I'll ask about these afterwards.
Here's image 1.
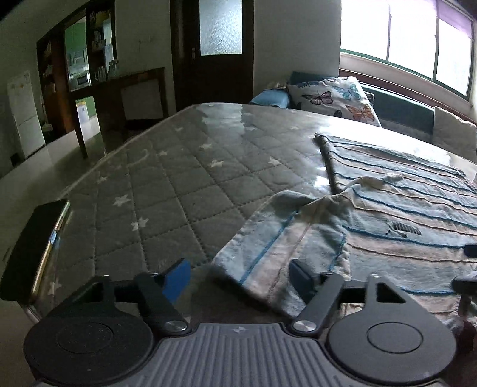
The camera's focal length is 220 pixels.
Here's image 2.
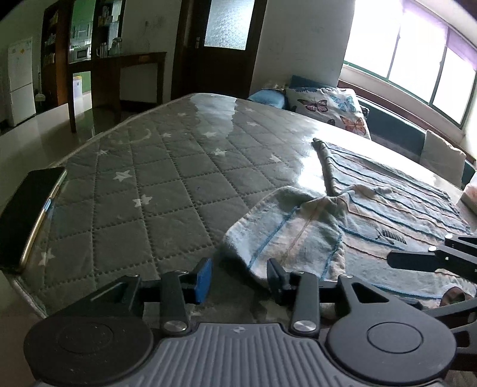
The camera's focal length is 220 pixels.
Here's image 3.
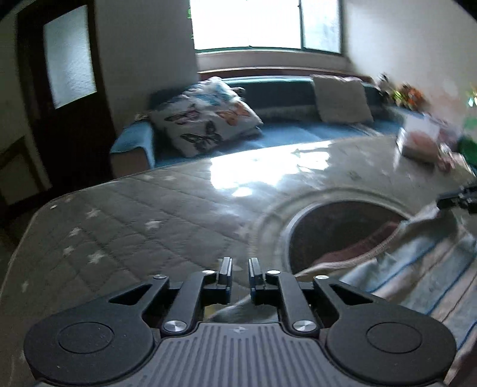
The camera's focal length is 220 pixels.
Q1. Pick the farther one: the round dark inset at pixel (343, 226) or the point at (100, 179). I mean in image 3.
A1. The point at (100, 179).

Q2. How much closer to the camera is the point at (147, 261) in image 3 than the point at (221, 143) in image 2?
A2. 0.11 meters.

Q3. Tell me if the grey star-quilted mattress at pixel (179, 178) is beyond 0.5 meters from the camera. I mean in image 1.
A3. No.

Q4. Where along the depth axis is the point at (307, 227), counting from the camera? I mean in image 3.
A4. 0.29 meters.

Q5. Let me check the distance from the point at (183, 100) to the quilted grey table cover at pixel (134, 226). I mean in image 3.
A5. 1.29 meters.

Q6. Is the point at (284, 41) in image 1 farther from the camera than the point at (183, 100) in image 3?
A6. Yes.

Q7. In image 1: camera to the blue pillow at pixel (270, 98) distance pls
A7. 1.30 meters.

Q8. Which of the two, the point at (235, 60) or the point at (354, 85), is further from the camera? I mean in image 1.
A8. The point at (235, 60).

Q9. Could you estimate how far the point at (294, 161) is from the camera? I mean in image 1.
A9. 0.34 meters.

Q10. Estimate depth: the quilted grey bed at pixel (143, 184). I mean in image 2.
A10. 0.25 meters.

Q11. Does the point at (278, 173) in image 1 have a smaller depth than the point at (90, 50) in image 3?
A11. Yes.

